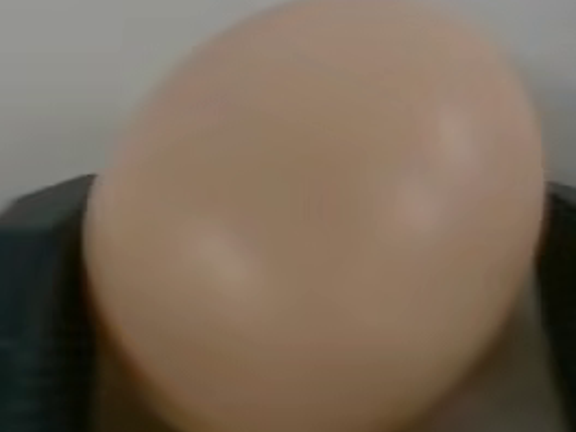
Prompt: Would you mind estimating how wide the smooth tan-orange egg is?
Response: 4.7 cm

